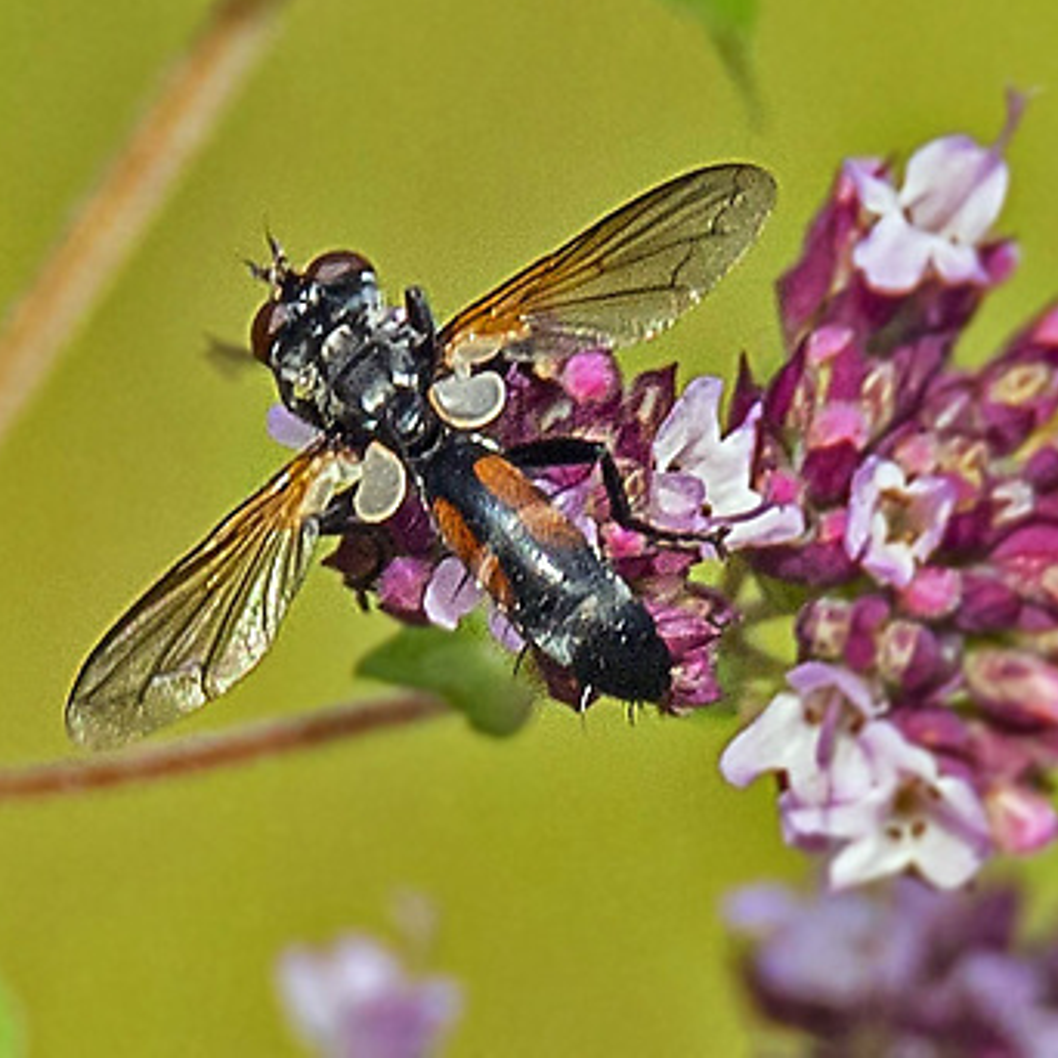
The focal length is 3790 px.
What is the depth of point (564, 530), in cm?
6.5
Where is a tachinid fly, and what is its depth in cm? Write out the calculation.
Pixel: (437, 450)
Opposite edges: (72, 728), (771, 196)
Size in the image = sqrt((771 - 72)^2 + (728 - 196)^2) = 878 px
True size: about 1.5 cm
Distance from the camera = focal length * true size / size in the image = 3790 * 1.5 / 878 = 6.5 cm
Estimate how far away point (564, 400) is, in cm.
6.8
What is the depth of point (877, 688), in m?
0.069
